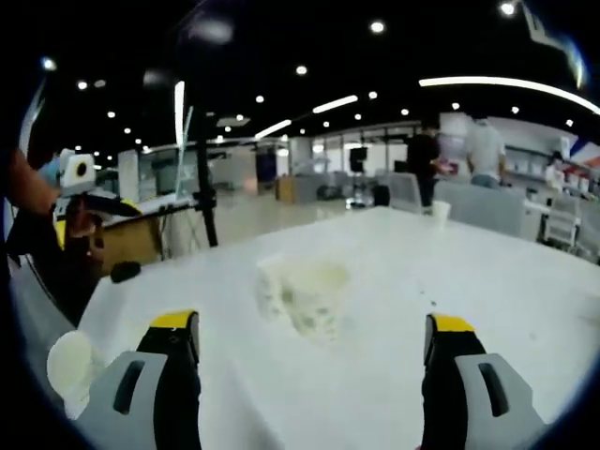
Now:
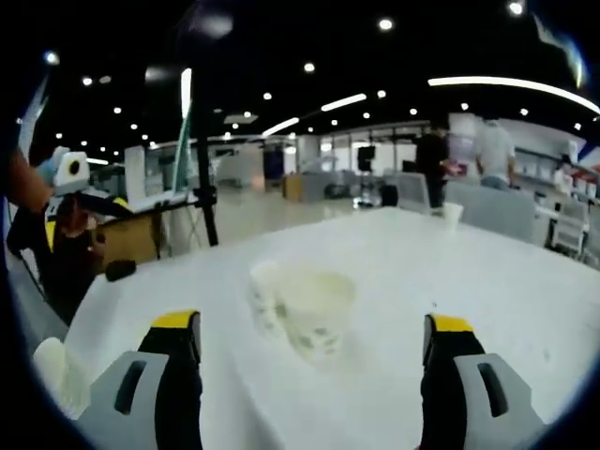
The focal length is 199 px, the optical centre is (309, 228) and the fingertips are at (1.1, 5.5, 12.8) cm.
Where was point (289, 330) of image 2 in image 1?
[293, 314]
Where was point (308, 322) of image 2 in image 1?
[312, 303]
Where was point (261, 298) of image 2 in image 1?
[268, 286]
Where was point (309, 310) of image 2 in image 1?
[313, 293]
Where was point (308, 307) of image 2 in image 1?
[311, 290]
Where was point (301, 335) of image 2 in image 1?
[305, 316]
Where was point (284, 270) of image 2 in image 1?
[288, 263]
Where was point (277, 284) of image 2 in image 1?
[284, 273]
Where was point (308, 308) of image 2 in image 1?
[312, 291]
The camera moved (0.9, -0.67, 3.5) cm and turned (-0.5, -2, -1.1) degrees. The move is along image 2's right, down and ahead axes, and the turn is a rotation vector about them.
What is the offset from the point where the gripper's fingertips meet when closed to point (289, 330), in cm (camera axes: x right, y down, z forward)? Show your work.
Match in image 1: (293, 314)
Lens distortion: too large to triangulate
Depth by eye ≈ 19.9 cm
Right of the camera ≈ -2.3 cm
Down from the camera ≈ 11.4 cm
From the fingertips = (right, down, depth) - fingertips = (-2.3, 11.4, 19.9) - (1.1, 5.5, 12.8) = (-3.4, 5.9, 7.1) cm
If I closed now, would that point be between the fingertips? no
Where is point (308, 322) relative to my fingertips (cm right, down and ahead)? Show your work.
Match in image 1: (312, 303)
Lens distortion: too large to triangulate
Depth by eye ≈ 16.9 cm
Right of the camera ≈ -0.1 cm
Down from the camera ≈ 8.7 cm
From the fingertips = (right, down, depth) - fingertips = (-0.1, 8.7, 16.9) - (1.1, 5.5, 12.8) = (-1.2, 3.2, 4.1) cm
If I closed now, would that point be between the fingertips? no
